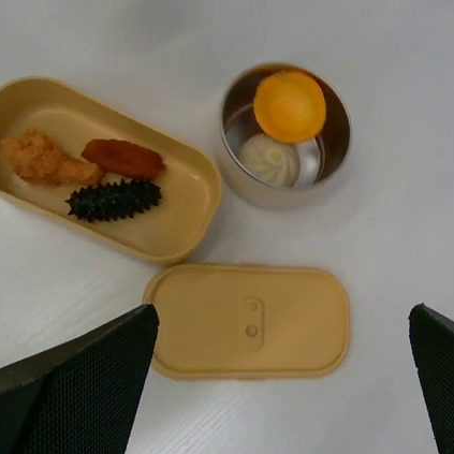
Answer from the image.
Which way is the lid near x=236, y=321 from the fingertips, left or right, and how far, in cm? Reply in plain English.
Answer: The arm's lateral step to align the jaws with the lid near x=236, y=321 is 4.2 cm left.
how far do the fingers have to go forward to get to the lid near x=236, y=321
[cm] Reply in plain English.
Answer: Projected onto the approach axis, the distance from the fingertips to the lid near x=236, y=321 comes to 11.6 cm.
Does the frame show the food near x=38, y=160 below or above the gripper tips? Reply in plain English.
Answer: The food near x=38, y=160 appears above the gripper tips in the frame.
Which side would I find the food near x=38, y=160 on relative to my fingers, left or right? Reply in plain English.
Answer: To reach the food near x=38, y=160, the hand has to go left.
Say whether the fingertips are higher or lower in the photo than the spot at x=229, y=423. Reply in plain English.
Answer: The fingertips are higher in the photo.
